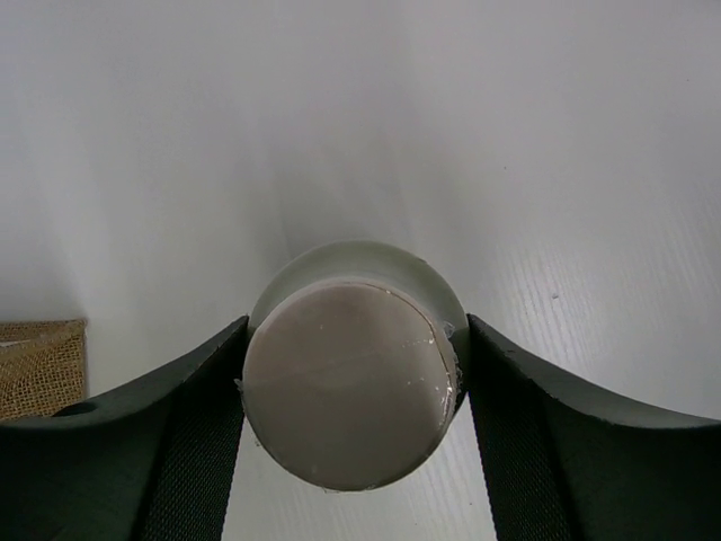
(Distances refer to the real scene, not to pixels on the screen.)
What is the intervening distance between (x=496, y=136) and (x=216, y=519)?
0.224 meters

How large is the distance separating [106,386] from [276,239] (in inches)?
5.33

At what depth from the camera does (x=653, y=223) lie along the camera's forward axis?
240 mm

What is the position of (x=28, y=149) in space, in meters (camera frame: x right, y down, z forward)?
(-0.203, -0.076, 0.264)

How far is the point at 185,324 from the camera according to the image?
258 millimetres

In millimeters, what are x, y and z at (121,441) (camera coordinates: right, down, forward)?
(-37, 25, 66)

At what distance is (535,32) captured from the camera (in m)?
0.245

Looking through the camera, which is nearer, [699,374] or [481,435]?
[481,435]

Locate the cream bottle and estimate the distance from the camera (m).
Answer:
(344,389), 0.098 m

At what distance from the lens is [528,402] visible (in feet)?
0.297

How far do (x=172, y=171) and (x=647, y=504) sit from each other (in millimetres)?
266

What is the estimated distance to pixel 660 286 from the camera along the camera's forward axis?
9.44 inches

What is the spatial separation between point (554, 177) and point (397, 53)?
0.372 feet

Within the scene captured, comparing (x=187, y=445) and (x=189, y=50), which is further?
(x=189, y=50)

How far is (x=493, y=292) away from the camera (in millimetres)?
246

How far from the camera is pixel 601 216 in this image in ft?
0.794

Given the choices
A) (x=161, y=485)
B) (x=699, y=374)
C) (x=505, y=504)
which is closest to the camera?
(x=161, y=485)

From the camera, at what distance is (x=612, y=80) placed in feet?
0.794
